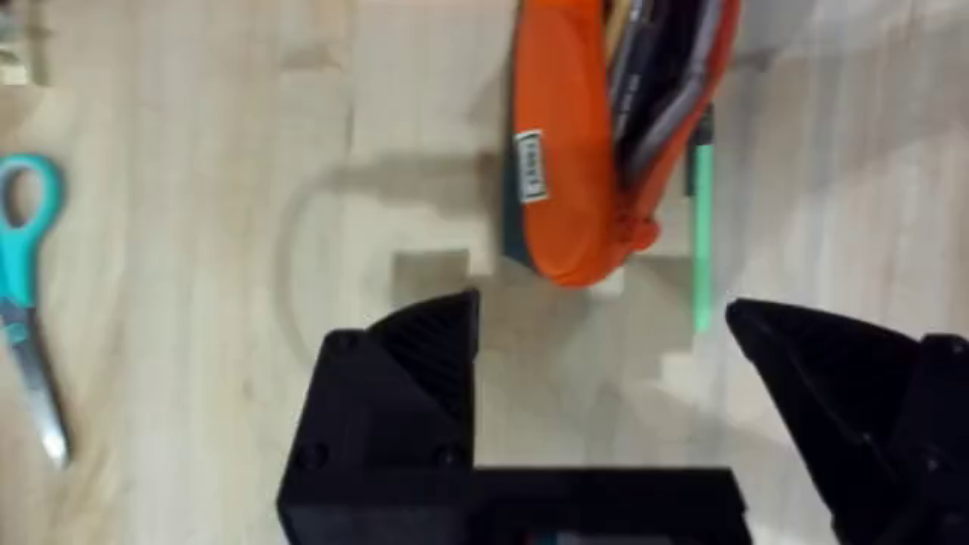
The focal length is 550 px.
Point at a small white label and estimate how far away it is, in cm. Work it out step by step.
Location: (533, 191)
Edge pixels: (527, 132), (534, 200)
Apparent span = sqrt((534 - 527)^2 + (200 - 132)^2) = 68 px
Actual span: about 3.7 cm
Depth = focal length * actual span / apparent span = 550 * 3.7 / 68 = 29.9 cm
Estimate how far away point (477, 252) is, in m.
0.344
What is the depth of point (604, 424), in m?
0.351
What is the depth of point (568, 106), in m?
0.279
